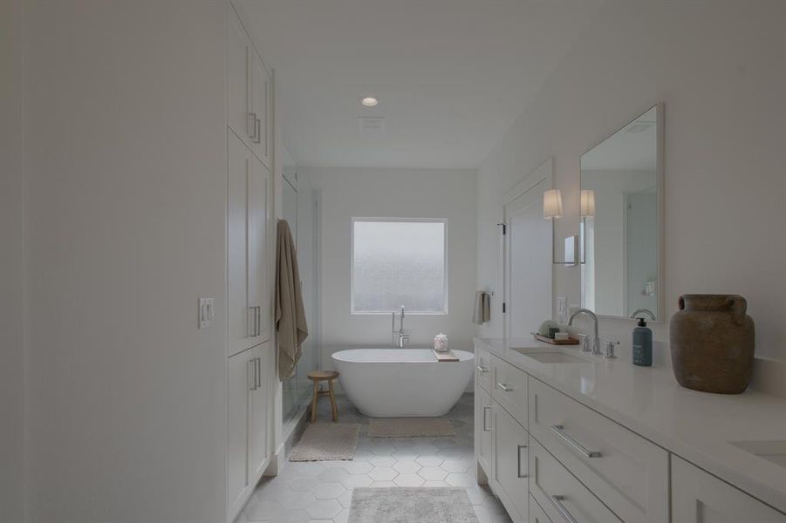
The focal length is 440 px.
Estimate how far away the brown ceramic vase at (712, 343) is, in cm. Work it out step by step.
Endpoints: (712, 293), (712, 393)
True size ≈ 28.4 cm
Size in the image = 393 − 293 = 100 px
Distance = focal length × true size ÷ size in the image = 440 × 28.4 ÷ 100 = 125.0 cm
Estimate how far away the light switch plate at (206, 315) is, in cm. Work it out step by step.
Endpoints: (205, 297), (205, 328)
True size ≈ 12.2 cm
Size in the image = 328 − 297 = 31 px
Distance = focal length × true size ÷ size in the image = 440 × 12.2 ÷ 31 = 173.2 cm
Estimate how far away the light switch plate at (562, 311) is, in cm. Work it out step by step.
Endpoints: (562, 295), (562, 323)
True size ≈ 16.8 cm
Size in the image = 323 − 295 = 28 px
Distance = focal length × true size ÷ size in the image = 440 × 16.8 ÷ 28 = 264.0 cm
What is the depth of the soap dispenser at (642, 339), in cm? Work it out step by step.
Endpoints: (642, 317), (642, 366)
True size ≈ 19.4 cm
Size in the image = 366 − 317 = 49 px
Distance = focal length × true size ÷ size in the image = 440 × 19.4 ÷ 49 = 174.2 cm
